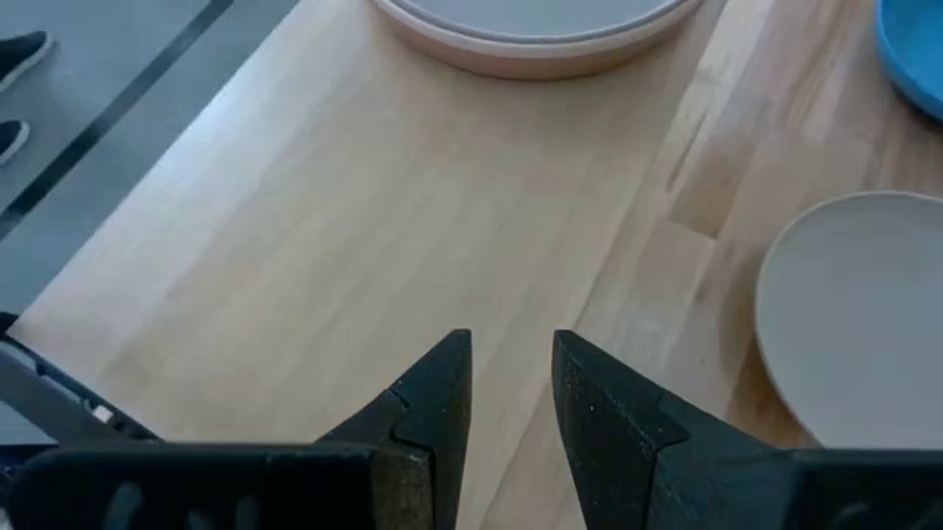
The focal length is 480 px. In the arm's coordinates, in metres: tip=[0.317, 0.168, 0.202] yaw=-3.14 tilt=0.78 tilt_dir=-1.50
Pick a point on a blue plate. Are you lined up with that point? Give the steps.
Blue plate: pixel (915, 75)
Spot straight below the gripper: (516, 398)
Offset right in the picture: about 0.308 m
Offset up in the picture: about 0.251 m
Picture right, in the arm's axes = (cos(yaw), sin(yaw)) = (cos(-3.14), sin(-3.14)) = (-1.000, -0.002)
Picture up, in the arm's axes = (-sin(yaw), cos(yaw)) = (0.002, -1.000)
Move = offset right * picture right + offset up * picture up = 0.308 * (-1.000, -0.002) + 0.251 * (0.002, -1.000) = (-0.307, -0.252) m
Target = tip + move = (0.317, 0.168) + (-0.307, -0.252) = (0.010, -0.084) m
Length of the move = sqrt((-0.307)^2 + (-0.252)^2) = 0.397 m
Lined up (within 0.02 m)? 0.397 >= 0.02, so no
